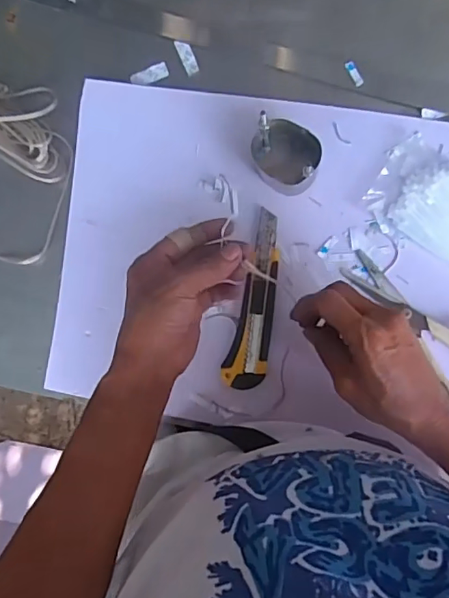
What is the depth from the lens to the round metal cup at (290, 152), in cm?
48.5
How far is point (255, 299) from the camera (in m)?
0.494
